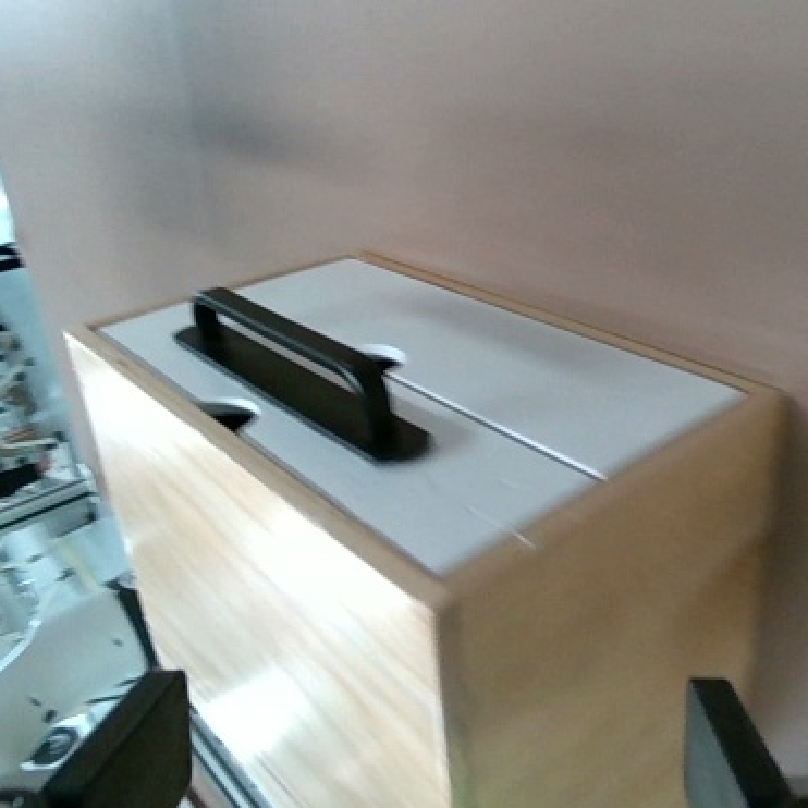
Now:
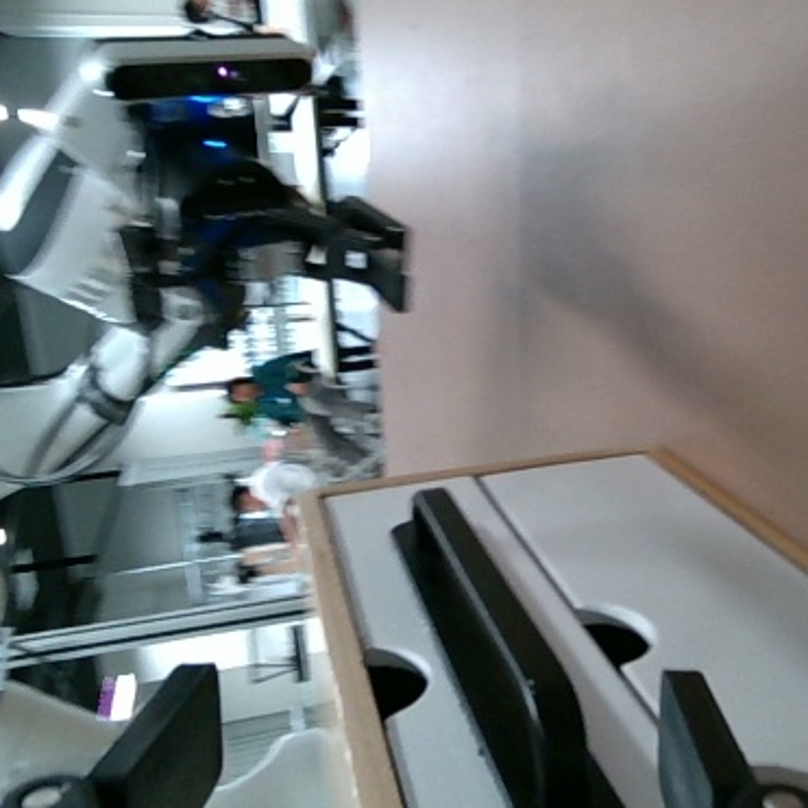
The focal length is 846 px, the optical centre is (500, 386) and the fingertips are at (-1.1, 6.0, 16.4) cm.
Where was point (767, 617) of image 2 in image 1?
[474, 331]
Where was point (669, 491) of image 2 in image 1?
[381, 275]
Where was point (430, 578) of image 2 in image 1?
[223, 357]
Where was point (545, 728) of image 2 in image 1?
[366, 392]
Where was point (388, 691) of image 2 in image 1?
[227, 424]
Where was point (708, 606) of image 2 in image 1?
[435, 333]
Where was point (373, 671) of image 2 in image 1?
[211, 415]
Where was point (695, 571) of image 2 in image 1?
[420, 316]
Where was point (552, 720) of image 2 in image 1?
[369, 386]
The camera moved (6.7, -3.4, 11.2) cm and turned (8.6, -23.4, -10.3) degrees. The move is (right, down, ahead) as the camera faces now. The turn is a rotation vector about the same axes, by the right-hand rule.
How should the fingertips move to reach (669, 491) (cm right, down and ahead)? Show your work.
Match in image 1: (381, 275)
Lens distortion: small
Corrected for the turn = (381, 275) rotated by (-8.6, 23.4, 10.3) degrees = (742, 414)
Shift in y = 414 − 491 = -77 px
Pixels from centre = 414 − 386 = 28 px
Depth = (focal length × move down − pixels from centre × move ahead) ÷ shift = (846 × (-3.4) − 28 × 11.2) ÷ (-77) = (-2876.4 − 313.6) ÷ (-77) = -3190 ÷ (-77) = 41.4 cm
Right of the camera = (x − centre x) × depth ÷ focal length = (669 − 500) × 41.4 ÷ 846 = 8.3 cm
Down from the camera = (y − centre y) × depth ÷ focal length = (491 − 386) × 41.4 ÷ 846 = 5.1 cm
From the fingertips = (right, down, depth) − fingertips = (8.3, 5.1, 41.4) − (-1.1, 6.0, 16.4) = (9.4, -0.9, 25.0) cm
Would the fingertips close on that exact spot? no
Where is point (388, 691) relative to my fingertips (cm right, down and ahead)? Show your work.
Match in image 1: (227, 424)
Lens distortion: small
Corrected for the turn = (227, 424) rotated by (-8.6, 23.4, 10.3) degrees = (565, 532)
Shift in x = 565 − 388 = 177 px
Pixels from centre = 565 − 500 = 65 px
Depth = (focal length × move right − pixels from centre × move ahead) ÷ shift = (846 × 6.7 − 65 × 11.2) ÷ 177 = (5668.2 − 728) ÷ 177 = 4940.2 ÷ 177 = 27.9 cm
Right of the camera = (x − centre x) × depth ÷ focal length = (388 − 500) × 27.9 ÷ 846 = -3.7 cm
Down from the camera = (y − centre y) × depth ÷ focal length = (691 − 386) × 27.9 ÷ 846 = 10.1 cm
From the fingertips = (right, down, depth) − fingertips = (-3.7, 10.1, 27.9) − (-1.1, 6.0, 16.4) = (-2.6, 4.1, 11.5) cm
Would the fingertips close on that exact spot? no
